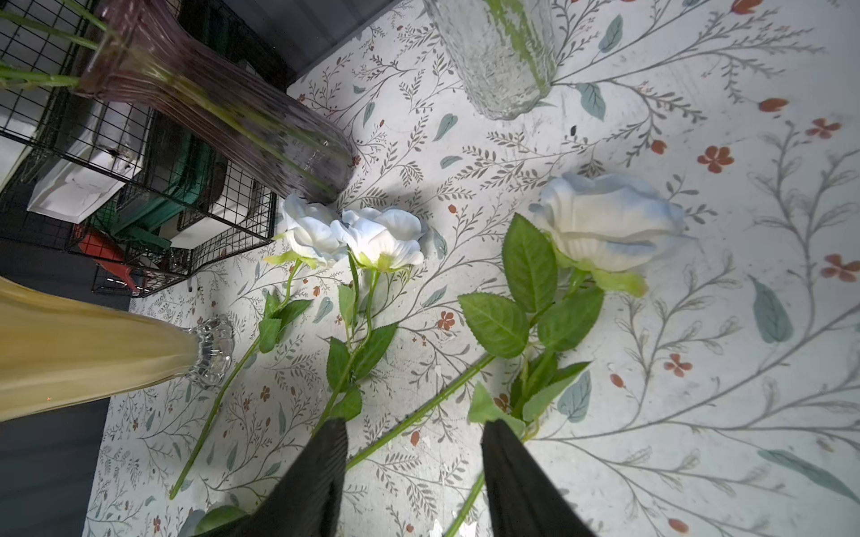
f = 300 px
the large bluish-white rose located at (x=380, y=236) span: 7.1 centimetres
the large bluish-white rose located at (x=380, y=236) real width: 4.9 centimetres
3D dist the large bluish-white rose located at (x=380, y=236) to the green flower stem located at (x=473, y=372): 12.7 centimetres
